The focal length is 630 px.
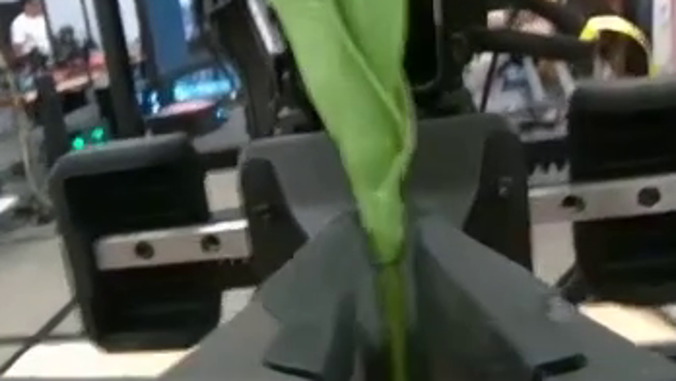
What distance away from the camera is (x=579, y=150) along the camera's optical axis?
0.171 meters

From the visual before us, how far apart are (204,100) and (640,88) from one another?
1.168m

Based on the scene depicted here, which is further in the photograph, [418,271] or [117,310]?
[117,310]

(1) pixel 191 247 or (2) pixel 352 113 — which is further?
(1) pixel 191 247

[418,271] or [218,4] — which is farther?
[218,4]

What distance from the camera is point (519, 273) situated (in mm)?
83

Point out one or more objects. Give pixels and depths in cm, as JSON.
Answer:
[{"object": "stem", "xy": [397, 358], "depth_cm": 10.3}]

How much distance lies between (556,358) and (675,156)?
0.129 m

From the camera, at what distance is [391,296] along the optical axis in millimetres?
107

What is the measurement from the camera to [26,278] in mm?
3342

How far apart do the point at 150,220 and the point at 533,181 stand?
109 mm

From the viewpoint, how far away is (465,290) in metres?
0.081

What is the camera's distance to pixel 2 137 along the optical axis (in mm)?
4482

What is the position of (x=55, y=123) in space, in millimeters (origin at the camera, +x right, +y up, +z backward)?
(-1800, 428, -3952)

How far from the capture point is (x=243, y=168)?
159 millimetres

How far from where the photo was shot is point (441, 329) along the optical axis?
3.68 inches

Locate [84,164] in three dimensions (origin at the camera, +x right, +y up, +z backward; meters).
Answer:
(-0.070, 0.007, -0.172)

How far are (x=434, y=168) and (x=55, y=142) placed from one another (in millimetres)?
4238
